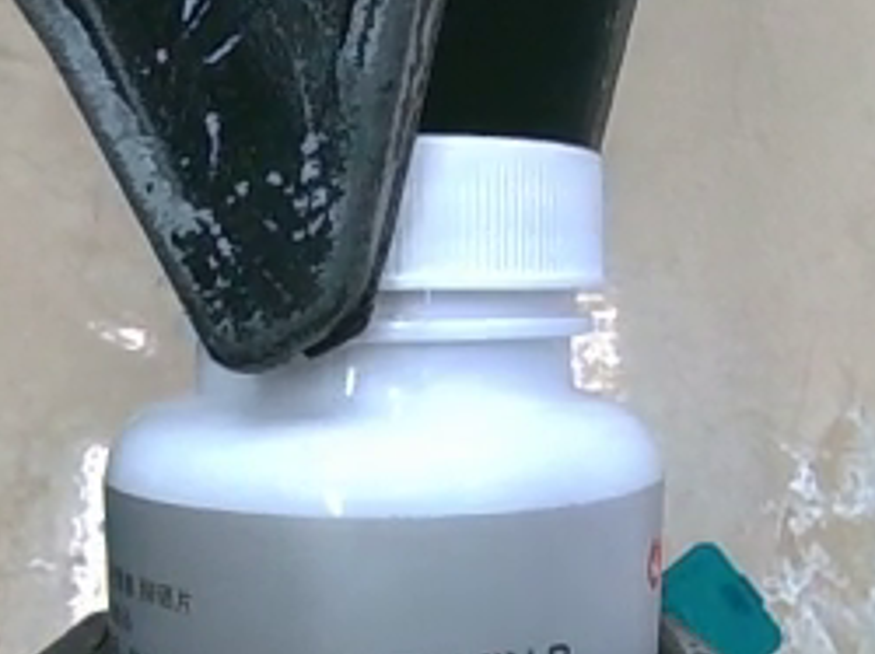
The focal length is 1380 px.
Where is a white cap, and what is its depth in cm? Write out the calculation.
Position in the image: (495, 211)
Edges: (491, 138), (491, 288)
Apparent size = 288 − 138 = 150 px
Physical size ≈ 1.2 cm
Distance = focal length × physical size ÷ apparent size = 1380 × 1.2 ÷ 150 = 11.0 cm
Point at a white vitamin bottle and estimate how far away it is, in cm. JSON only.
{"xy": [386, 547], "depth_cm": 10.1}
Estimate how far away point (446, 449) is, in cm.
10.3
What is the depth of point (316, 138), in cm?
10.0
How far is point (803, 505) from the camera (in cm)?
35.1
